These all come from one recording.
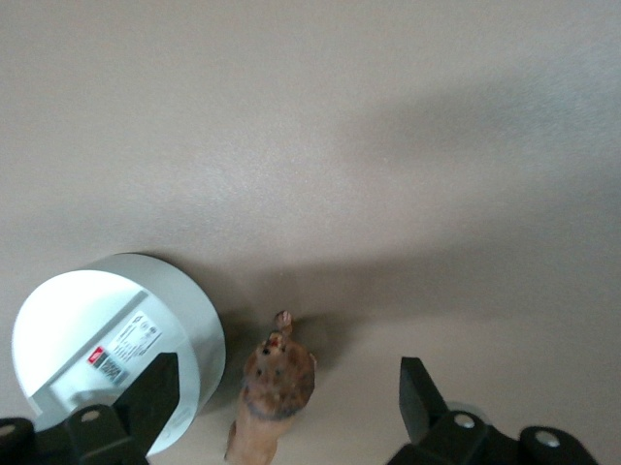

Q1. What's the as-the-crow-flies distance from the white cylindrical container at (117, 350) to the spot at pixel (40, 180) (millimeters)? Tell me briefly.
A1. Looks like 116 millimetres.

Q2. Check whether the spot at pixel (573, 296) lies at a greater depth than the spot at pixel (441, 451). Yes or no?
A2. yes

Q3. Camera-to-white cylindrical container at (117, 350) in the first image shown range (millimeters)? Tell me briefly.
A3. 219 millimetres.

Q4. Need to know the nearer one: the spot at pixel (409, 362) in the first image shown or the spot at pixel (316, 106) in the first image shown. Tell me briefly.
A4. the spot at pixel (409, 362) in the first image shown

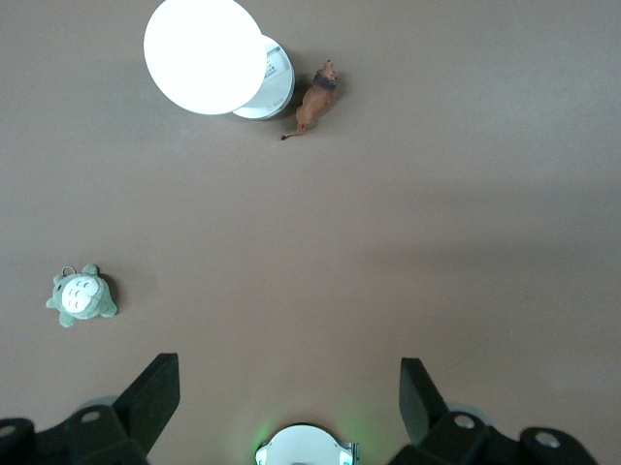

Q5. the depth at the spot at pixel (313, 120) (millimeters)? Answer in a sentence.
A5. That's 589 millimetres.

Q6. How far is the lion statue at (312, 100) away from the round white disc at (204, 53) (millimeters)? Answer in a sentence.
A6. That's roughly 195 millimetres.

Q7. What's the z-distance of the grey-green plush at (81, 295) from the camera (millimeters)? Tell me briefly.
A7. 614 millimetres, roughly.

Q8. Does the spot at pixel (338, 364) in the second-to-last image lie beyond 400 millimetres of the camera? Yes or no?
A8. no

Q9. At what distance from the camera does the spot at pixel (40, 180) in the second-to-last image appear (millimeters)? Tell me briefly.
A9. About 231 millimetres.

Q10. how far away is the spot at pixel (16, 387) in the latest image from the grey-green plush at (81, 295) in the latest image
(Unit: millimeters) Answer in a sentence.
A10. My estimate is 306 millimetres.

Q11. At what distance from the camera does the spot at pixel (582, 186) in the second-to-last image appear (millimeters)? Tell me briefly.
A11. Close to 189 millimetres.

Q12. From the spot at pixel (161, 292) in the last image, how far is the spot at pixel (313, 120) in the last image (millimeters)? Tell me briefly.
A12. Best guess: 400 millimetres.

